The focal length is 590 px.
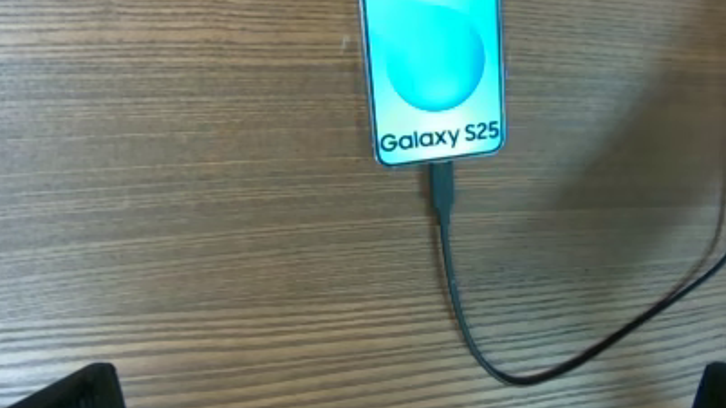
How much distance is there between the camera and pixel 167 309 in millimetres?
298

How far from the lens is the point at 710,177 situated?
1.151 ft

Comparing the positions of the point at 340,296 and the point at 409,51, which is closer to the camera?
the point at 409,51

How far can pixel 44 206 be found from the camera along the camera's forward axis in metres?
0.274

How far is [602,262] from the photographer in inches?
13.72

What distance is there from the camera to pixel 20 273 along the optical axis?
279 mm

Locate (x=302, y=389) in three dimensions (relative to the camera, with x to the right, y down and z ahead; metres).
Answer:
(-0.032, 0.101, 0.325)

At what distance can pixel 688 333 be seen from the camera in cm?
37.9

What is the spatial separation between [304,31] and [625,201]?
21.2 cm

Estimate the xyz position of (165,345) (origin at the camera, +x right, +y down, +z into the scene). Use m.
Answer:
(-0.097, 0.070, 0.302)

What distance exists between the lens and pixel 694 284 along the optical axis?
36.7 centimetres

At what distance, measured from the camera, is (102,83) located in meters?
0.266

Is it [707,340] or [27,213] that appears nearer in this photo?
[27,213]

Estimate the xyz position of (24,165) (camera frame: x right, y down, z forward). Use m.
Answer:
(-0.147, -0.017, 0.268)

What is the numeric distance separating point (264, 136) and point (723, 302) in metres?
0.323

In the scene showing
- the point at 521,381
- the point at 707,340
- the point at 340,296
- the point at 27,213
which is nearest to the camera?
the point at 27,213

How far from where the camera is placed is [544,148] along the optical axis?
0.320 metres

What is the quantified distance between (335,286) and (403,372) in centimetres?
6.9

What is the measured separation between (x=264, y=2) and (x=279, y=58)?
0.026 m

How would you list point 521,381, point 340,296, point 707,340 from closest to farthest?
1. point 340,296
2. point 521,381
3. point 707,340

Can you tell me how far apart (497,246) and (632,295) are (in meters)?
0.105

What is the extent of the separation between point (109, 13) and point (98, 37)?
0.037 ft
